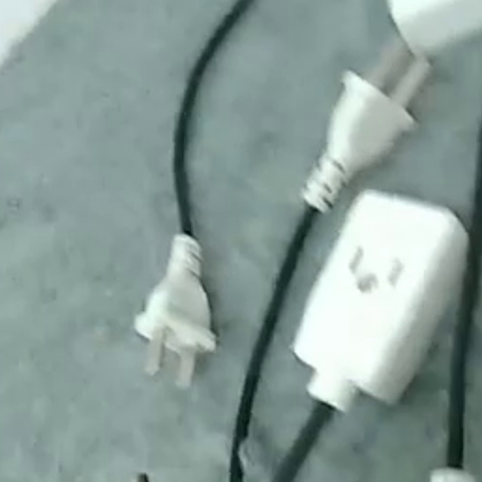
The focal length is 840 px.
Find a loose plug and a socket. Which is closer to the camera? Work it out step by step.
Loose plug: pixel (175, 306), depth ≈ 26.3 cm
Socket: pixel (379, 297), depth ≈ 21.8 cm
Compare the depths: 21.8 < 26.3
Closer: socket
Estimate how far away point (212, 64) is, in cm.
32.5
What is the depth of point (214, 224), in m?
0.29
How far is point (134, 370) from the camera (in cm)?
28.5
